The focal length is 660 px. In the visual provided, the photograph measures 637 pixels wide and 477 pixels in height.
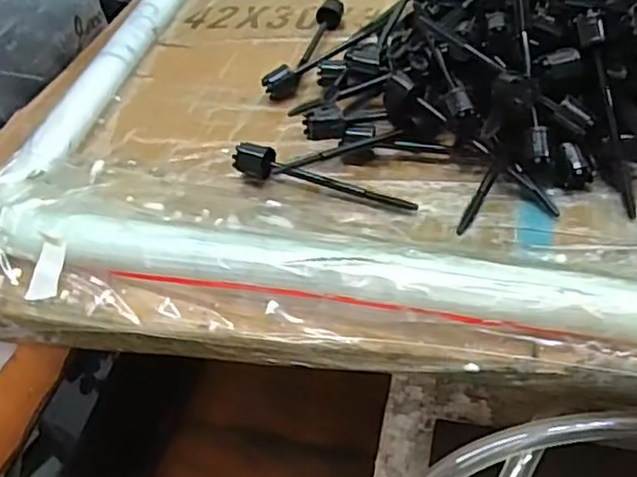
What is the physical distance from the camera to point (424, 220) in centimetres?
27.7

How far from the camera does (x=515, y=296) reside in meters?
0.220

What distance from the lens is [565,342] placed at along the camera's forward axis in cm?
21.7

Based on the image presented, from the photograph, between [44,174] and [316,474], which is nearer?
[44,174]

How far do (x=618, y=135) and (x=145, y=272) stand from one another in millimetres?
200

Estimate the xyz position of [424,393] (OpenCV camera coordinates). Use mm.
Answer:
(50, 73, 310)

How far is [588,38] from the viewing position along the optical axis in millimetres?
272

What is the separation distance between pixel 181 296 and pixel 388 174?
0.354 feet

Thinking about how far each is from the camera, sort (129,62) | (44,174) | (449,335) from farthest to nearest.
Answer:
(129,62)
(44,174)
(449,335)

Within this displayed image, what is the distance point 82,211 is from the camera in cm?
28.7

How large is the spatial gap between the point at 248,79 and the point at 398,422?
8.09 inches

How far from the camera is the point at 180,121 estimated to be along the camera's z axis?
354mm

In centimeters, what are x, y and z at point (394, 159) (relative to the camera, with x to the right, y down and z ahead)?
(3.6, -3.7, 31.1)

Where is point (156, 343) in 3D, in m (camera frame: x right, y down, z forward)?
(-0.064, 0.042, 0.267)

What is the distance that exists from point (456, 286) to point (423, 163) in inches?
3.72

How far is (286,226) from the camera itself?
0.275 metres

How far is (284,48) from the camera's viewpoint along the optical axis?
0.398 meters

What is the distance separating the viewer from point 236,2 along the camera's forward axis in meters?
0.456

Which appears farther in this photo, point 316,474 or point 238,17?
point 238,17

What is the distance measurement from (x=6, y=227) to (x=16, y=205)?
0.013m

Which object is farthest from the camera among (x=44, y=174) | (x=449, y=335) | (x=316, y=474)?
(x=316, y=474)

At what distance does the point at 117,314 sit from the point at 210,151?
0.331ft

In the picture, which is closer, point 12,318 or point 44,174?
point 12,318
